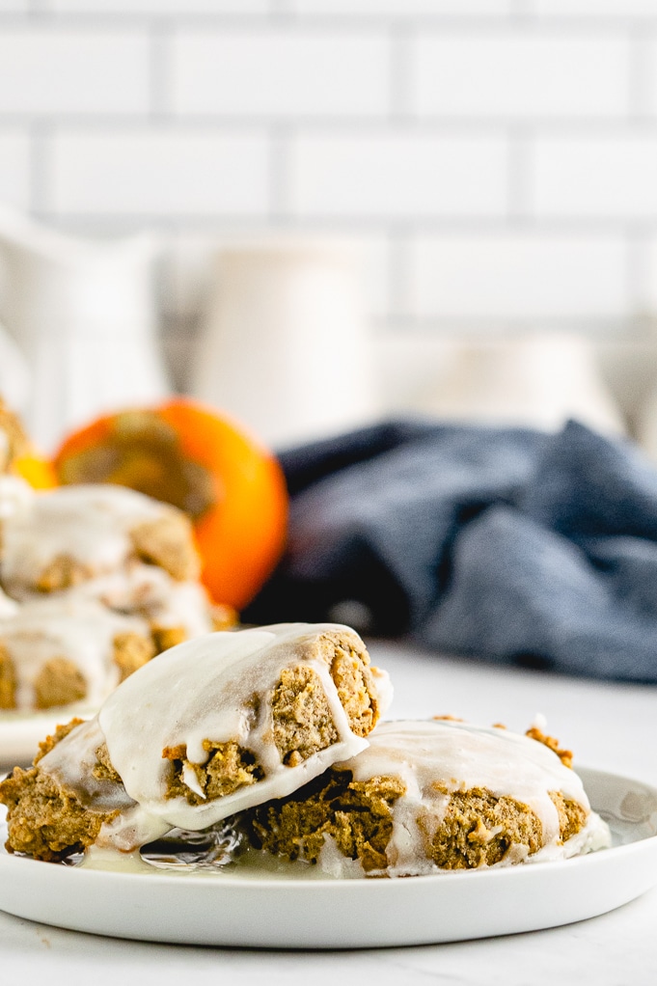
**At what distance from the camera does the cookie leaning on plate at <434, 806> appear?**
Approximately 42.6 cm.

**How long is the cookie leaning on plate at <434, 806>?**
Approximately 7.3 cm.

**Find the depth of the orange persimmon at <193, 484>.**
Approximately 66.5 cm.

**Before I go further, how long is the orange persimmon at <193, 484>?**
Approximately 7.4 cm.

